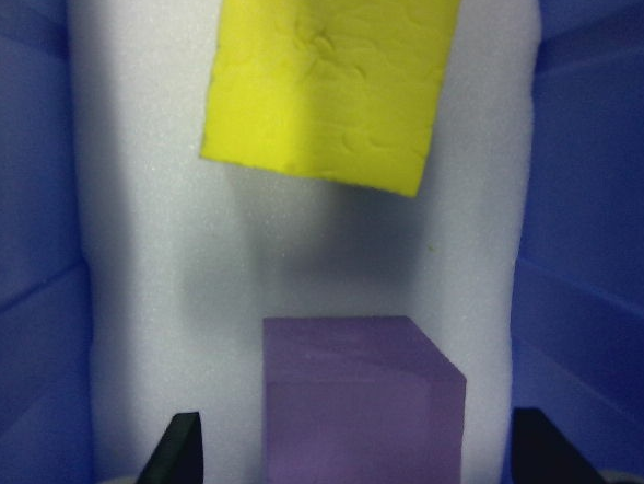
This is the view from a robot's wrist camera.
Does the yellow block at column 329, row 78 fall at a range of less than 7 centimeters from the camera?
no

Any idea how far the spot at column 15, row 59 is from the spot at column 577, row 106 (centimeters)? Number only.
17.5

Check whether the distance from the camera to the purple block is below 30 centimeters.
yes

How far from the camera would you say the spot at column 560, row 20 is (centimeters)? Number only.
17.7

